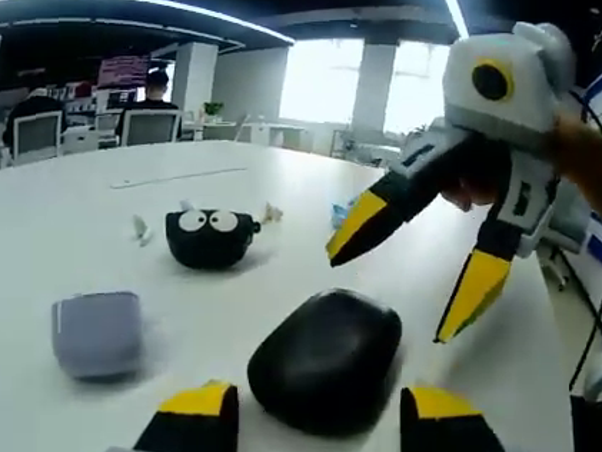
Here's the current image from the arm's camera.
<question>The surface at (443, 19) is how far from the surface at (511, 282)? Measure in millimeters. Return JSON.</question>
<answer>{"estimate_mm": 4441}</answer>
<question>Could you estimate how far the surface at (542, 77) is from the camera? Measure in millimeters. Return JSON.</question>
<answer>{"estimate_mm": 110}</answer>
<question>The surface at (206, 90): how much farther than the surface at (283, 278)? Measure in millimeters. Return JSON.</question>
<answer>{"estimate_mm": 5809}</answer>
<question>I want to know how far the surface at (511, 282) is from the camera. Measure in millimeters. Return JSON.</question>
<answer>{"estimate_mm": 252}</answer>
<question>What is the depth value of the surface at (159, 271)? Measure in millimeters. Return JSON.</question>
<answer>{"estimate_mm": 207}</answer>
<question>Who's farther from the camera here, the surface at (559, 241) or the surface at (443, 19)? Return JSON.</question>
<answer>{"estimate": "surface at (443, 19)"}</answer>
